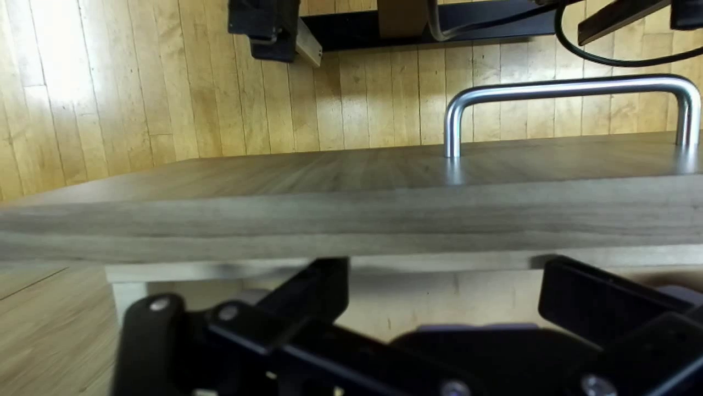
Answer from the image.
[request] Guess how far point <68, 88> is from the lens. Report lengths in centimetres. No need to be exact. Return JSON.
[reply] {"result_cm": 94}
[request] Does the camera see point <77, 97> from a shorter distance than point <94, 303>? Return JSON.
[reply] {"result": false}
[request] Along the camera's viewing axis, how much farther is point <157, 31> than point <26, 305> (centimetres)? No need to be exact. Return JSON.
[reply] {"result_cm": 34}
